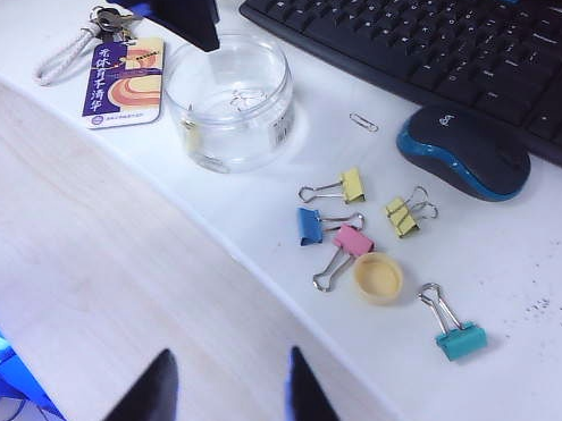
**Bucketing x into two bins where bin 0 is the left half, which does the mouse fall in, column 1 or column 0?**
Column 1

**Reading the photo as a north-up map, which of the yellow clip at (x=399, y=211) or the mouse would you reach first when walking in from its southern edge?**
The yellow clip

**Reading the picture as a north-up map, is the mouse further north than the yellow clip?**
Yes

**Could a small leftward step, from the camera's view, help line the gripper up with the yellow clip?**
No

**Would the yellow clip be cut away before the middle if you cropped the photo bit by bit from its left side?**
No

**If the mouse slid sideways at a constant speed, which way, right or left, would get it out of the photo later?**
Left

